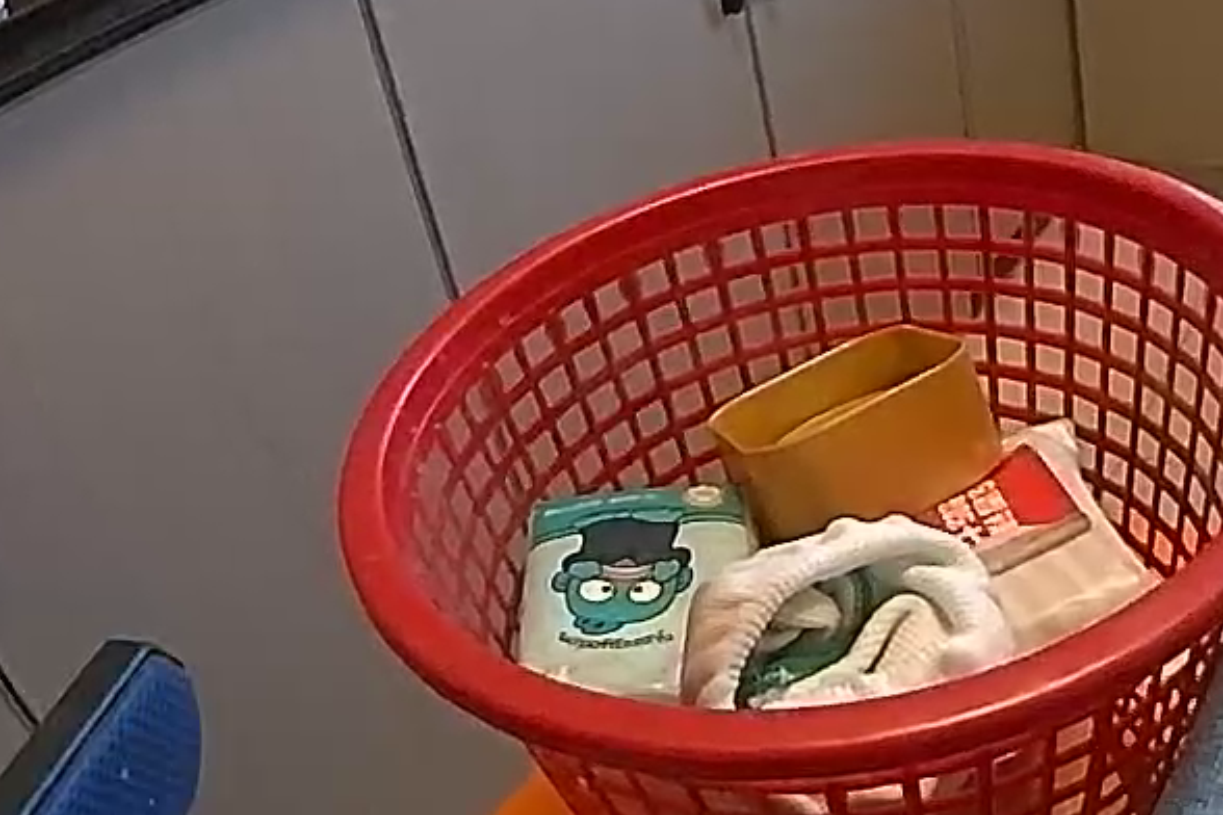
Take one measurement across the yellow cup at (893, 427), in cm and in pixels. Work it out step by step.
Physical size ~ 6.6 cm
Endpoints: (737, 491), (986, 391)
Size in pixels = sqrt((986 - 737)**2 + (491 - 391)**2) = 268 px
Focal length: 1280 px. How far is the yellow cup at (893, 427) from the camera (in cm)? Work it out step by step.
Distance from the camera = focal length * physical size / size in pixels = 1280 * 6.6 / 268 = 31.5 cm
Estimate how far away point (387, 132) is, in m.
0.780
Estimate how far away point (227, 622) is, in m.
0.718
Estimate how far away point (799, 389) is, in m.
0.361
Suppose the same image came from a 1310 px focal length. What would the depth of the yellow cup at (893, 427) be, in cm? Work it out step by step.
Distance from the camera = focal length * physical size / size in pixels = 1310 * 6.6 / 268 = 32.3 cm
